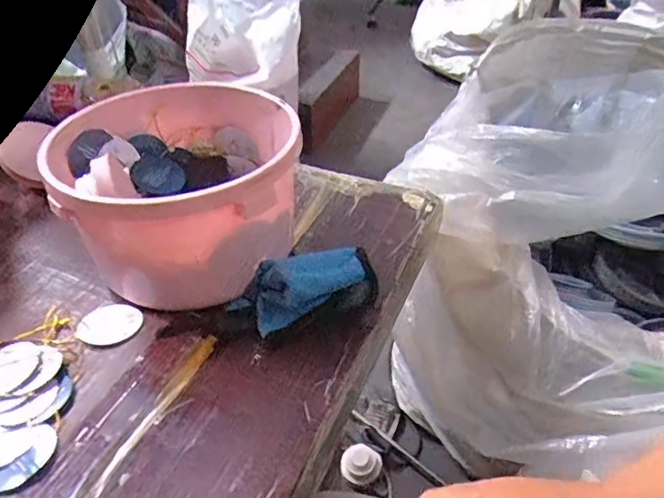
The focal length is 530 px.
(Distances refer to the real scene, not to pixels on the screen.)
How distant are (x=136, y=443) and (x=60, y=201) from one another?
0.193m

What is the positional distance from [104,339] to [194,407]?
0.114 metres

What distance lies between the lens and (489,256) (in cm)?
66.6

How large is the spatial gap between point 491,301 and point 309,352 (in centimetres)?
33.5

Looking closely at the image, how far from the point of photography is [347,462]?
1098 millimetres

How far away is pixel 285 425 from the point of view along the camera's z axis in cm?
39.8

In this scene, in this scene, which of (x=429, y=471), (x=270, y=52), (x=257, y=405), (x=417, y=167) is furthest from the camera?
(x=270, y=52)

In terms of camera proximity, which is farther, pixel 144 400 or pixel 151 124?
pixel 151 124

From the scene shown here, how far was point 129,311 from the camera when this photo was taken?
0.488 metres

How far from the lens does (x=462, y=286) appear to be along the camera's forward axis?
70.9cm

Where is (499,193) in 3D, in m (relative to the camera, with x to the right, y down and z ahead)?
(0.209, -0.069, 0.662)

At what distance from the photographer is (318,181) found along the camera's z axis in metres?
0.659

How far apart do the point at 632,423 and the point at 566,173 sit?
0.289 meters

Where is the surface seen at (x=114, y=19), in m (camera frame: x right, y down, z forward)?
(-0.824, -0.871, 2.017)

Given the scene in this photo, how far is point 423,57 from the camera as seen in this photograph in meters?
2.758

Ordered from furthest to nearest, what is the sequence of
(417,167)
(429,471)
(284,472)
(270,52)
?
(270,52) → (429,471) → (417,167) → (284,472)

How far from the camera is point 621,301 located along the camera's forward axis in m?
0.796

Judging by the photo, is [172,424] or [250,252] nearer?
[172,424]

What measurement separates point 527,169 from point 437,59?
2.234 metres

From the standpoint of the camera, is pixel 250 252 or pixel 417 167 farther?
pixel 417 167

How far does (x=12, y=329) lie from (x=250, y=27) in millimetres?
1545

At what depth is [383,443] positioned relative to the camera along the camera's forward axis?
1131mm

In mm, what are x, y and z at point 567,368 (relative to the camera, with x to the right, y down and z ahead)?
(272, 138, 615)
